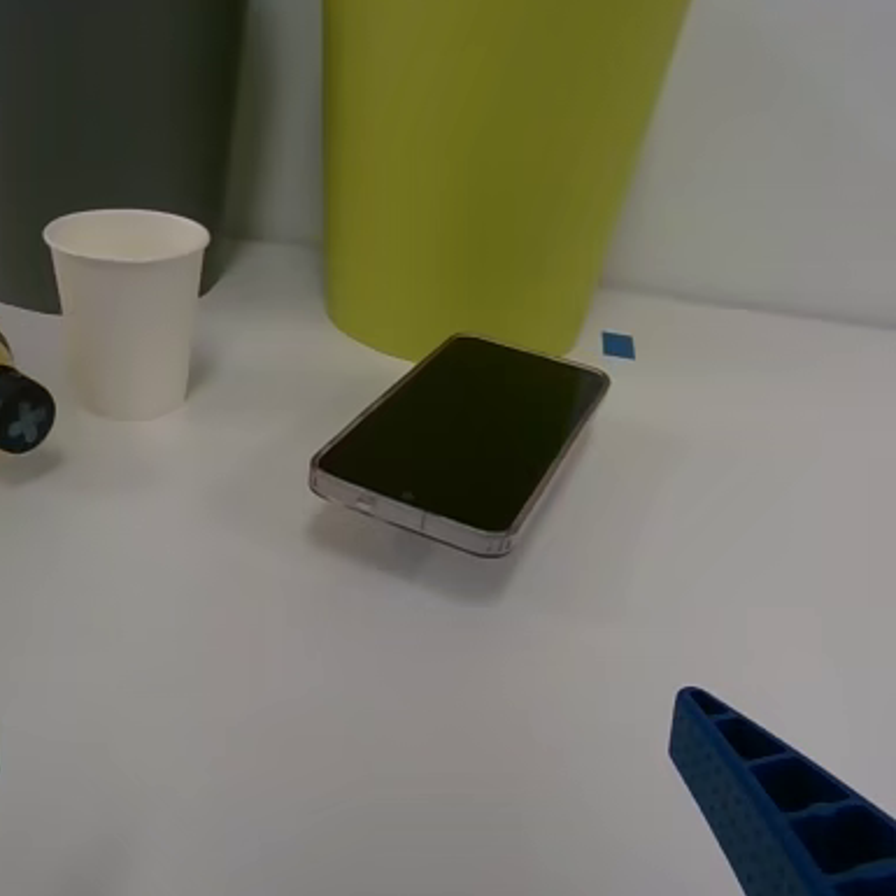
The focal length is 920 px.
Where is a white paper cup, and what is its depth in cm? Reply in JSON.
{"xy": [129, 301], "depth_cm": 39.0}
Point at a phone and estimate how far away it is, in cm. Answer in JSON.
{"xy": [471, 445], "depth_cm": 35.7}
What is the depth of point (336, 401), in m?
0.465
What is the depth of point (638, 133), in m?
0.473
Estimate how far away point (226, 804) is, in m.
0.251
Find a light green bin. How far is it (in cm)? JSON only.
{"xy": [489, 103], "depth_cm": 43.0}
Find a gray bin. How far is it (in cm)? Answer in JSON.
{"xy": [52, 31], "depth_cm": 44.2}
